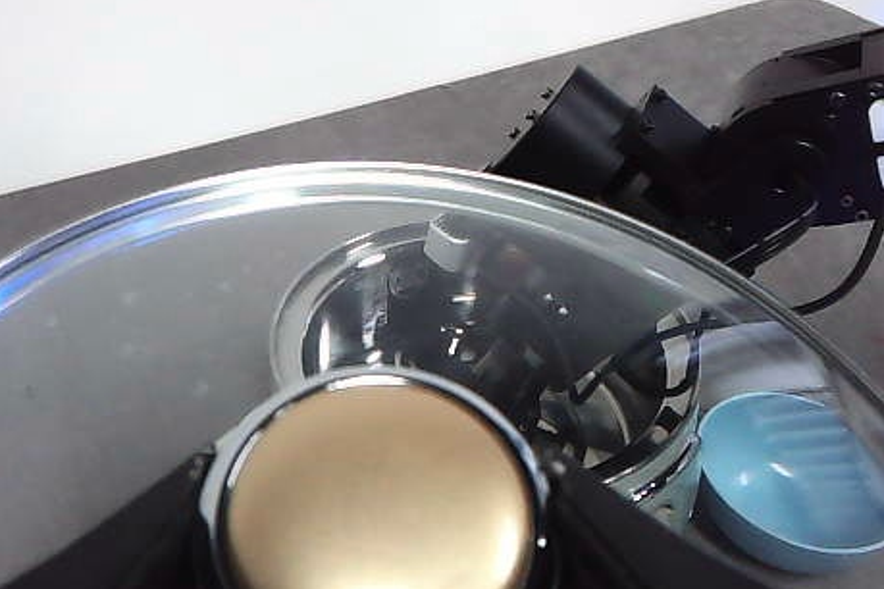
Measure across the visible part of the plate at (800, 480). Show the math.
Physical size ≈ 11.5 cm
Edges: (720, 403), (852, 561)
Apparent size = √((852 − 720)² + (561 − 403)²) = 206 px
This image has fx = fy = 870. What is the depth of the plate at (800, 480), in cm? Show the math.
Depth = focal length × physical size ÷ apparent size = 870 × 11.5 ÷ 206 = 48.6 cm
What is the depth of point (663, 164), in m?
0.40
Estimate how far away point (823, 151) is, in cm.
37.4
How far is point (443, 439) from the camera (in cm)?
11.3
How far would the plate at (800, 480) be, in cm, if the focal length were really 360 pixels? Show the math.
Depth = focal length × physical size ÷ apparent size = 360 × 11.5 ÷ 206 = 20.1 cm
